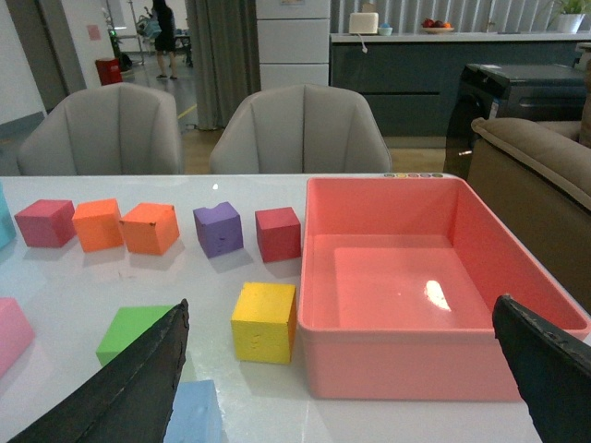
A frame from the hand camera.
Along the viewing direction, how far away is the spot at pixel (99,246)? Answer: 598 mm.
Say how far the spot at pixel (252,366) is from the spot at pixel (416,224). Answer: 362 mm.
what's the real distance the spot at pixel (287,314) to the spot at pixel (99,246) Answer: 386 mm.
Would you say the spot at pixel (93,250) lies more than 400 mm from where the camera is? (Y/N) Answer: Y.
Can you tell me which is farther away, the spot at pixel (230,310) or the spot at pixel (287,314)? Answer: The spot at pixel (230,310).
Which lies at a shorter distance from the camera: the spot at pixel (416,224) or the spot at pixel (159,290)? Answer: The spot at pixel (159,290).
Need depth of the spot at pixel (252,366) from the camera. Answer: 403 mm.
